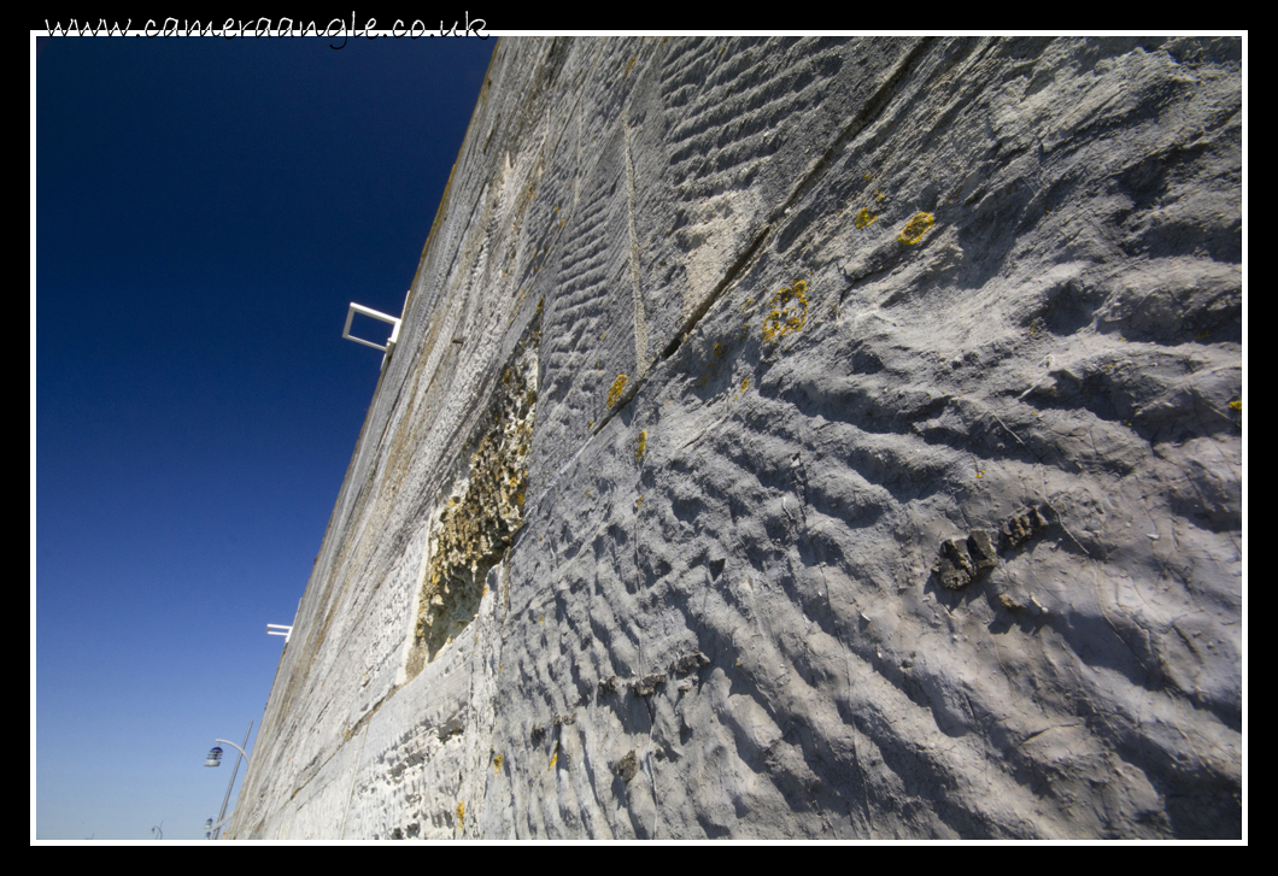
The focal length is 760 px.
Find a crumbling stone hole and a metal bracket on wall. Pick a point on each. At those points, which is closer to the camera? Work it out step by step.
Crumbling stone hole: at (478, 507), depth ≈ 96.0 cm
Metal bracket on wall: at (374, 316), depth ≈ 262.0 cm
Depths: 96.0 < 262.0
Closer to the camera: crumbling stone hole
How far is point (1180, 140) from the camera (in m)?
0.475
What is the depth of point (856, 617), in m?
0.511
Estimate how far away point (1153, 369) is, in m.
0.463
